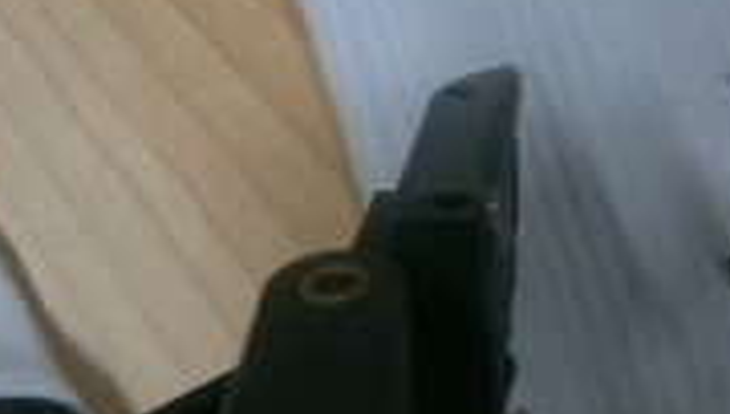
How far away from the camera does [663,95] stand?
11.9 cm

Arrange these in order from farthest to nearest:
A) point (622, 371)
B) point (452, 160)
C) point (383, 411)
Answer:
point (622, 371), point (452, 160), point (383, 411)

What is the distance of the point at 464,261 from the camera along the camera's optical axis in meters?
0.073

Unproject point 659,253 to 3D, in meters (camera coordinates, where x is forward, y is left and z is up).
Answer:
(0.116, -0.040, -0.007)

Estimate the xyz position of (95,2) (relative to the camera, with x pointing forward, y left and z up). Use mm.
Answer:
(128, 36, 28)

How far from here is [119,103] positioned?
125mm

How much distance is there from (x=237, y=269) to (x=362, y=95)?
0.092ft

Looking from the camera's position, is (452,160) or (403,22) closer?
(452,160)

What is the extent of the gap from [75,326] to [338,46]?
48mm

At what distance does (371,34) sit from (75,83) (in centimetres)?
3.9

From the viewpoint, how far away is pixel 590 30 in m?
0.121

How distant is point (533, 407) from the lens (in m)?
0.115

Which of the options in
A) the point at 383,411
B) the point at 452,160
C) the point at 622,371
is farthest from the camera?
the point at 622,371

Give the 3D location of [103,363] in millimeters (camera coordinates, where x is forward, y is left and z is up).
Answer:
(120, 31, -19)

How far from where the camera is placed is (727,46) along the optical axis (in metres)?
0.119

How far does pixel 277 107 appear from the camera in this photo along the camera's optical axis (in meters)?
0.123

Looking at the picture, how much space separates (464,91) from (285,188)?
35mm

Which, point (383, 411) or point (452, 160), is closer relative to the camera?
point (383, 411)

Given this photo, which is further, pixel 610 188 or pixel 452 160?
pixel 610 188

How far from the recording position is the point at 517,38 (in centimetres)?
12.2

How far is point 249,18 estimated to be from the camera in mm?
125
